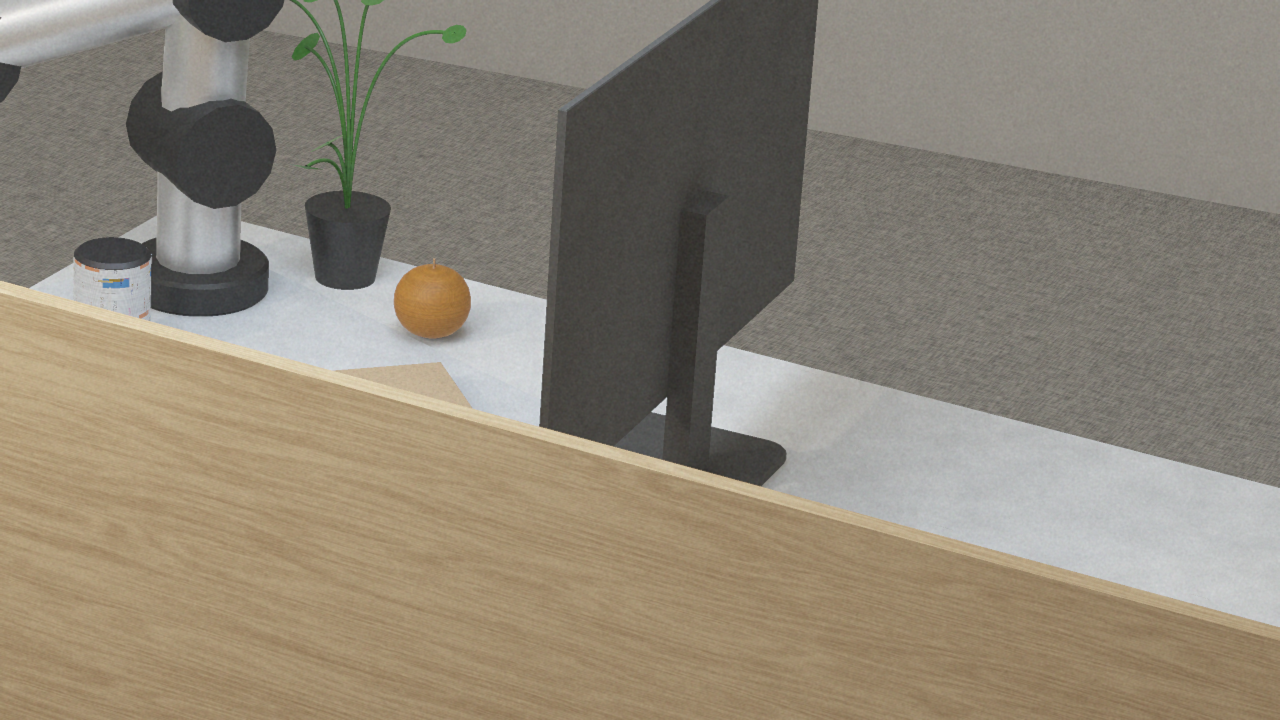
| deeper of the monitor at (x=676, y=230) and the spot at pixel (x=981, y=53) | The spot at pixel (x=981, y=53) |
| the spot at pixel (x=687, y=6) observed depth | 22.7 ft |
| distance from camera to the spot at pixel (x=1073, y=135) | 22.2 ft |
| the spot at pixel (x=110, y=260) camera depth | 12.6 ft |
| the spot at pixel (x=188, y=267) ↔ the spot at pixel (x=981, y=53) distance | 9.8 ft |
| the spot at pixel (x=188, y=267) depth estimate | 13.1 ft |
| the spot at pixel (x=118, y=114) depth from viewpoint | 22.3 ft |
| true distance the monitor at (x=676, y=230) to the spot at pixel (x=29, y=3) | 2.4 ft |
